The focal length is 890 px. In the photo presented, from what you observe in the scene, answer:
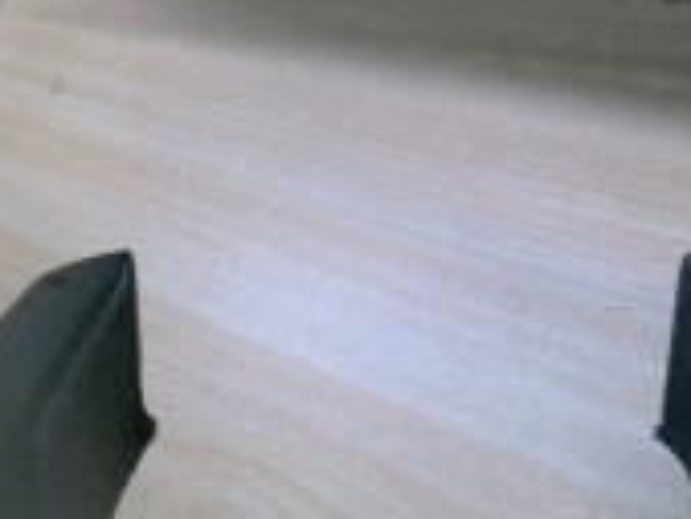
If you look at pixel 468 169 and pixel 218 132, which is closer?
pixel 468 169

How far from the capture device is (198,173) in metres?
0.205

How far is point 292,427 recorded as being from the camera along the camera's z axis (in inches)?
6.52

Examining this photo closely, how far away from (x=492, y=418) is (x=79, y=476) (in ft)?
0.277

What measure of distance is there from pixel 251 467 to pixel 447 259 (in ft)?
0.175

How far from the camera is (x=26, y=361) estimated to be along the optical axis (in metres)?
0.077

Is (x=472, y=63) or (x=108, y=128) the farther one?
(x=108, y=128)

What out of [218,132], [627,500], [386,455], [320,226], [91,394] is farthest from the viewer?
[218,132]

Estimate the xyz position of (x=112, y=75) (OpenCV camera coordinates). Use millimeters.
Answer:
(-62, -49, 236)

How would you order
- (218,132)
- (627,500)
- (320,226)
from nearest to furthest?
1. (627,500)
2. (320,226)
3. (218,132)

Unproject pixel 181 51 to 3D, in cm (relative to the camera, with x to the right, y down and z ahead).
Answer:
(-4.2, -5.4, 22.7)

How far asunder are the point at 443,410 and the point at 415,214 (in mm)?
40

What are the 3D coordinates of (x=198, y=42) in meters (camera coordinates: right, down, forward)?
(-0.038, -0.055, 0.225)

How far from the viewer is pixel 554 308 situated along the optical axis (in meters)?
0.153

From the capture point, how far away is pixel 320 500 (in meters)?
0.157

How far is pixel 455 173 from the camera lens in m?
0.173

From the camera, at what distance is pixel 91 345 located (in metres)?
0.084

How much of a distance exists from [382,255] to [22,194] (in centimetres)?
11.0

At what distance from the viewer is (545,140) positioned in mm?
168

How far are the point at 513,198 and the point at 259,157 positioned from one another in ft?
0.201

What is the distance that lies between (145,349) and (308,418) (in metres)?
0.045

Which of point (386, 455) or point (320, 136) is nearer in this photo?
point (386, 455)

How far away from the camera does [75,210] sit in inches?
8.61
